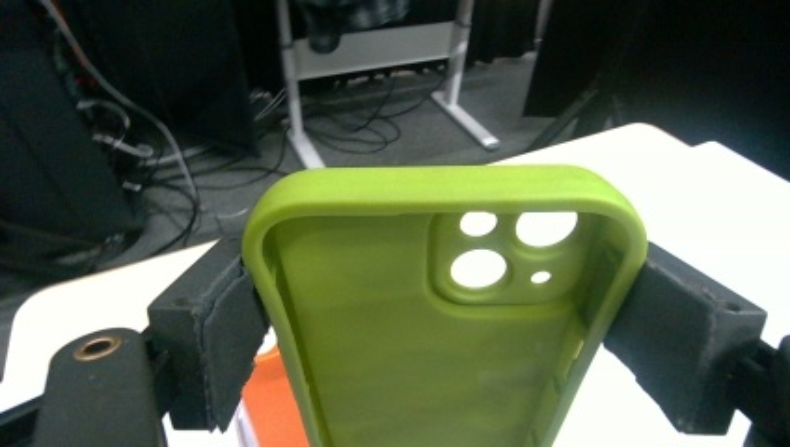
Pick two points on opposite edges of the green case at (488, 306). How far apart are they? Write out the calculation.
True span ≈ 7.2 cm
Endpoints: (265, 306), (617, 306)
Span in pixels = 617 - 265 = 352 px
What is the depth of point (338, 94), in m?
2.00
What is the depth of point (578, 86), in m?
1.56
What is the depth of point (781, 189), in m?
0.47
